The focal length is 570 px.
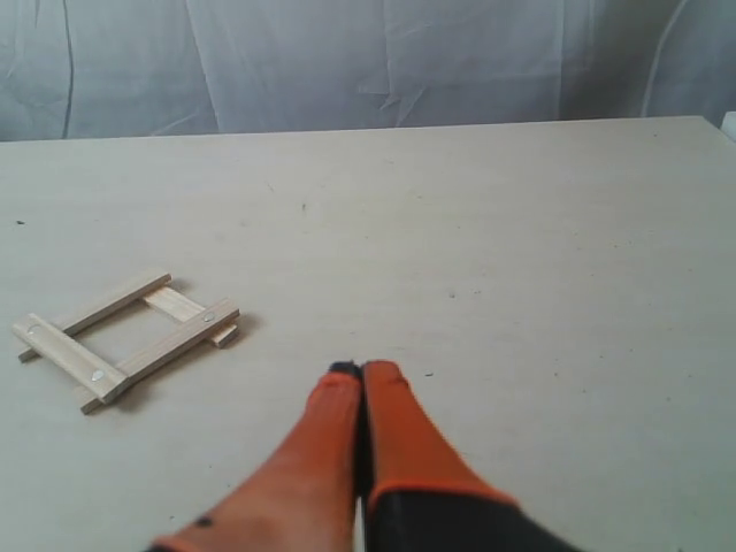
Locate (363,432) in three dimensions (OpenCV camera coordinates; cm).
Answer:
(0.0, 3.1, 9.7)

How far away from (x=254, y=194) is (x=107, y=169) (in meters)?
0.19

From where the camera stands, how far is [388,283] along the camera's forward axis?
1.406 ft

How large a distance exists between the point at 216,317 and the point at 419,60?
462mm

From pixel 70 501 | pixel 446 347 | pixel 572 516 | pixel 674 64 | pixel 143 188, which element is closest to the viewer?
pixel 572 516

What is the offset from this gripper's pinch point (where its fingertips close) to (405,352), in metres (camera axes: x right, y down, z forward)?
(0.026, 0.033, 0.248)

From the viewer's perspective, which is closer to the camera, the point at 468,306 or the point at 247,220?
the point at 468,306

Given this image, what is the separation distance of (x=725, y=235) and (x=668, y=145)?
16.9cm

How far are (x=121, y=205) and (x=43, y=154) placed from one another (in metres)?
0.19

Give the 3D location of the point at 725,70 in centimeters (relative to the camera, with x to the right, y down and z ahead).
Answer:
(44.1, -22.4, 70.3)

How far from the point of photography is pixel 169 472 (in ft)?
1.00

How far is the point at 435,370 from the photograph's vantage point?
35.4 centimetres

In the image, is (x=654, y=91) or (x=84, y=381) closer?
(x=84, y=381)

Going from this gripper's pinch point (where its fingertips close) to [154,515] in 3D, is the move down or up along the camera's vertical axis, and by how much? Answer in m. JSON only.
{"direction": "down", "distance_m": 0.100}

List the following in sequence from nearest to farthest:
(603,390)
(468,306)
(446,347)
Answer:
(603,390), (446,347), (468,306)

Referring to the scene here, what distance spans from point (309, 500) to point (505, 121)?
0.74 meters

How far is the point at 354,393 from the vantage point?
9.9 centimetres

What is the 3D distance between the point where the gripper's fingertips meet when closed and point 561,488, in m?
0.21

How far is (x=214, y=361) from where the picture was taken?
371 mm

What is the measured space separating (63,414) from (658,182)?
51.5 centimetres

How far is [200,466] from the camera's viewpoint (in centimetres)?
30.8

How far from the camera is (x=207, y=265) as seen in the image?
46.2cm

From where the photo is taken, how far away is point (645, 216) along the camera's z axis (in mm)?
483

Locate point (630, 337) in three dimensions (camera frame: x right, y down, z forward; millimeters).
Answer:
(170, 55, 368)

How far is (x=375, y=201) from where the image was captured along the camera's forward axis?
1.746 feet

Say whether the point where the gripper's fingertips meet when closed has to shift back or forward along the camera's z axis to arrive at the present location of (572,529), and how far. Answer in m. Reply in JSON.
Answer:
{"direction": "forward", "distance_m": 0.148}

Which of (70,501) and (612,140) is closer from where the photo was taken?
(70,501)
